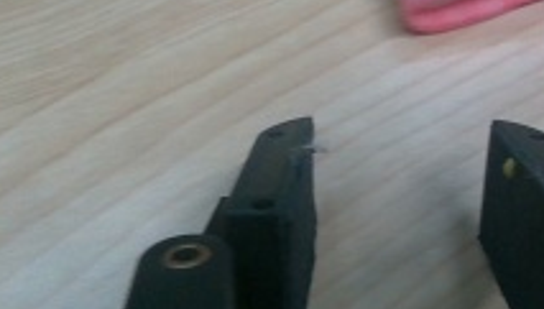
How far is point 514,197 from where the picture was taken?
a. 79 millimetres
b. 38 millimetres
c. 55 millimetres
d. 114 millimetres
a
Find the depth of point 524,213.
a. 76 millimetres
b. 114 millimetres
a
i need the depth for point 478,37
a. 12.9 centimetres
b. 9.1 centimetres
a
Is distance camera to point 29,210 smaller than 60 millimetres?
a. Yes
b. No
b
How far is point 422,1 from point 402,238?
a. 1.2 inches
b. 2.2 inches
b
